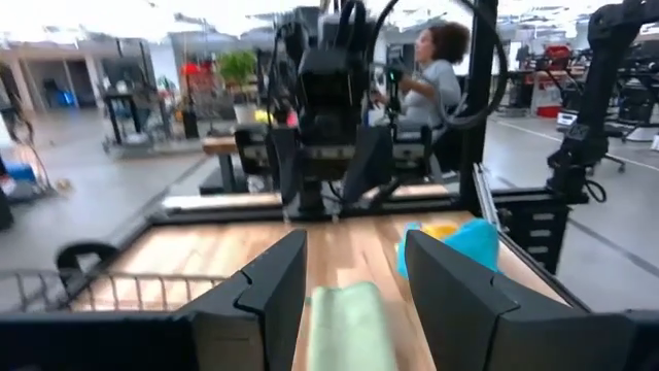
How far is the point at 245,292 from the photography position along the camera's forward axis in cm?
6.3

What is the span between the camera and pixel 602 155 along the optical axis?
29.02 inches

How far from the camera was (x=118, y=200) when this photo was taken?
3397 millimetres

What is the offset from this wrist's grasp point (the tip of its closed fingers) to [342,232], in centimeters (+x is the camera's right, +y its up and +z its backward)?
(1.2, -7.3, -59.3)

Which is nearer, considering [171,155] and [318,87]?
[318,87]

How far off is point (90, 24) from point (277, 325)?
6201 millimetres

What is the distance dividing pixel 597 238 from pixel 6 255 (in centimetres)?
437.6

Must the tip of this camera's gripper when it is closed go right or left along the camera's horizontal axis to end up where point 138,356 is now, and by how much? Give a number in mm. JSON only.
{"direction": "left", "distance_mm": 30}

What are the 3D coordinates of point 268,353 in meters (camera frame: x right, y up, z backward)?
(-0.012, -0.030, -0.061)

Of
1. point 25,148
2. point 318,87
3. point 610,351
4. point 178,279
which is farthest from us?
point 25,148

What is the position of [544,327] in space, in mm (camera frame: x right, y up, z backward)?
(31, -20, -48)

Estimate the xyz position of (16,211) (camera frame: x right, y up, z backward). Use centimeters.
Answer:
(-307.3, -22.6, -321.8)

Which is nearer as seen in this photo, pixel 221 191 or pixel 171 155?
pixel 221 191

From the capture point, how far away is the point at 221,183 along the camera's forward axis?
214.3 cm

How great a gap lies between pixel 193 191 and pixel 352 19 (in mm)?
3526

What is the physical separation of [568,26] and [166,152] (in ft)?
20.52

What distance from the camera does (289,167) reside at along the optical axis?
310mm

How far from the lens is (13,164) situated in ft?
11.86

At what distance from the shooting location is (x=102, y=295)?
0.53 m

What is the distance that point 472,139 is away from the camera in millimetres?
721

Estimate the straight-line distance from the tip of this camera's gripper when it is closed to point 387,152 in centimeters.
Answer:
20.9

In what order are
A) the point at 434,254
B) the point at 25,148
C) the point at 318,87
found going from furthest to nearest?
the point at 25,148, the point at 318,87, the point at 434,254

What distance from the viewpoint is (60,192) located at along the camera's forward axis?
368.1 cm

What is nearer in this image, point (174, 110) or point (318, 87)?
point (318, 87)

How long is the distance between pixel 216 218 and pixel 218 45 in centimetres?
473.5

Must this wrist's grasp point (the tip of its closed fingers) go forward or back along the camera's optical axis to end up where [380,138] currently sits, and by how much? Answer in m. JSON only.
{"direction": "forward", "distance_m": 0.196}

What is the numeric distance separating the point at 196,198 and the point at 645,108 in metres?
5.78
